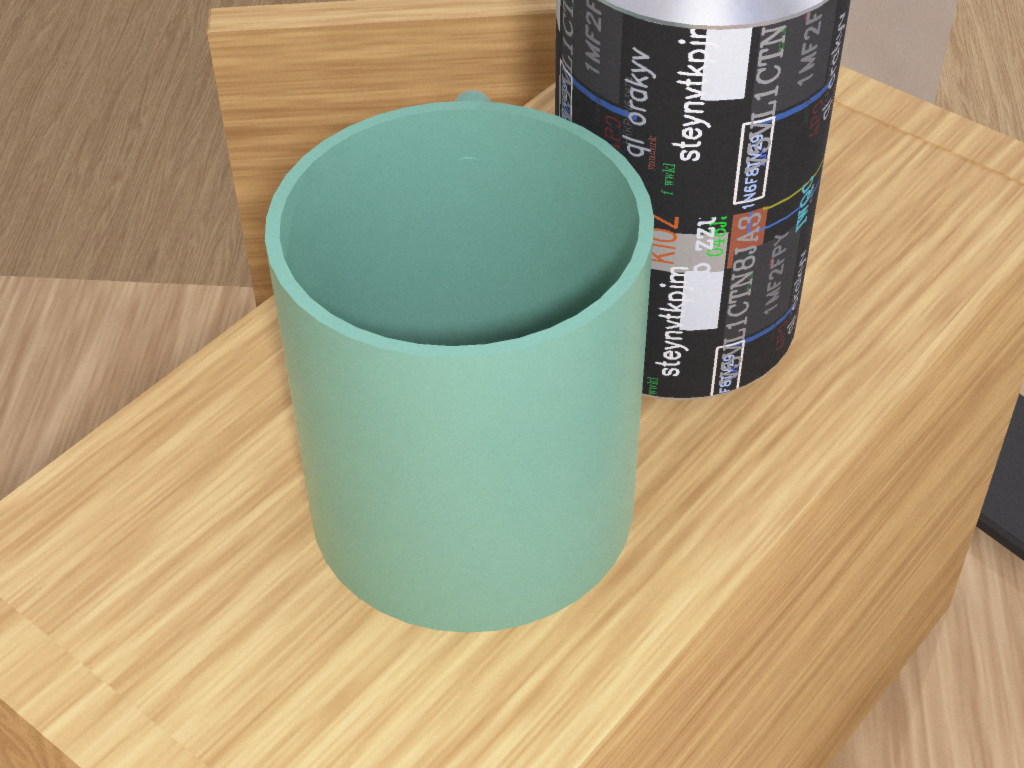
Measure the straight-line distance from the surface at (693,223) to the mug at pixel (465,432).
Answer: 86 mm.
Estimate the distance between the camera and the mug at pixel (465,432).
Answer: 314 mm.
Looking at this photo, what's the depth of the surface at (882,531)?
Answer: 468 mm.
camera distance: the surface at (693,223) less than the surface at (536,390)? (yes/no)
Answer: No.
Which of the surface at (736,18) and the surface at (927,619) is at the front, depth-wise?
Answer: The surface at (736,18).
